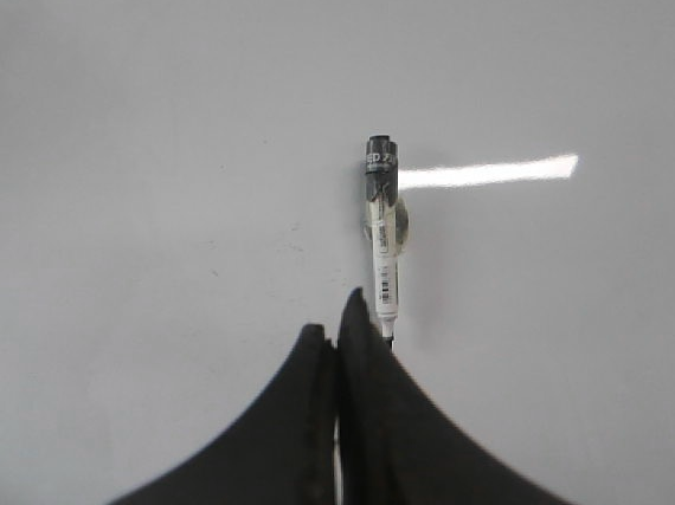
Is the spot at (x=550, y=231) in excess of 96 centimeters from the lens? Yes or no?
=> No
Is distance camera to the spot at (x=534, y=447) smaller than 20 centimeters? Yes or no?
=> No
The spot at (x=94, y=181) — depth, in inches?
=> It's 15.3 inches away.
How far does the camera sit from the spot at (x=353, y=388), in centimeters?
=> 9.5 centimeters, roughly.
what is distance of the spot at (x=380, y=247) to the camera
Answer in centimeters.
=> Its depth is about 36.4 centimeters.
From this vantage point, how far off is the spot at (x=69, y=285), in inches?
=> The depth is 15.5 inches.
